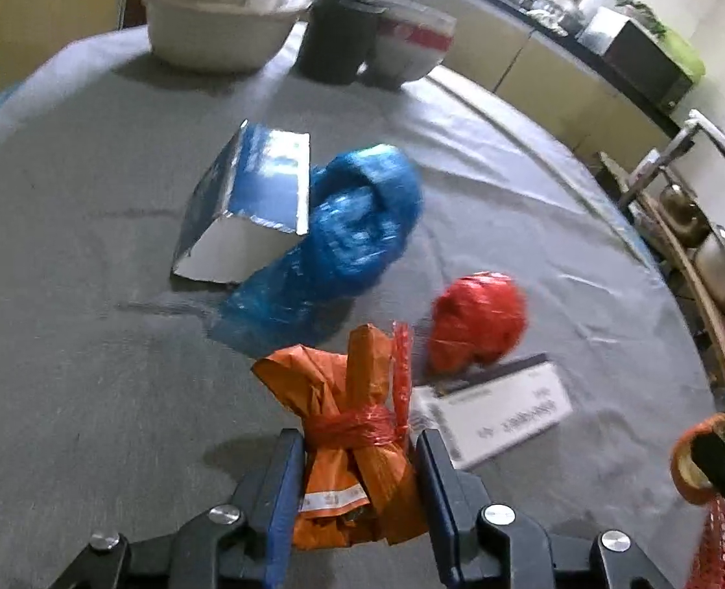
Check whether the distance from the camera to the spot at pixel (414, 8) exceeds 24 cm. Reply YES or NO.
YES.
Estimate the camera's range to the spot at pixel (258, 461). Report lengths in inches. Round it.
The spot at pixel (258, 461) sits about 6 in away.
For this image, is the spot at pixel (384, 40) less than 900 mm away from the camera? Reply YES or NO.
YES.
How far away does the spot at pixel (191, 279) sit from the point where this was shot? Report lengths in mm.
It's about 201 mm away.
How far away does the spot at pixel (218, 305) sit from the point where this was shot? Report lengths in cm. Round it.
That's 20 cm.
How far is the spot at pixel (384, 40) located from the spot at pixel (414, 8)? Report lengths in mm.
Roughly 58 mm.
